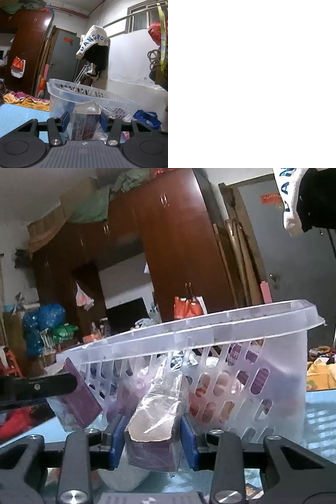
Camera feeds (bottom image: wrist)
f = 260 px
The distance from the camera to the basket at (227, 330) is 19 cm.
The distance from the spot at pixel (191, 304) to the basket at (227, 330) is 230 cm.
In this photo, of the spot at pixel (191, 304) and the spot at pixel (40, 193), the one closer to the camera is the spot at pixel (191, 304).
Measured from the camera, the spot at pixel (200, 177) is 241 cm away.
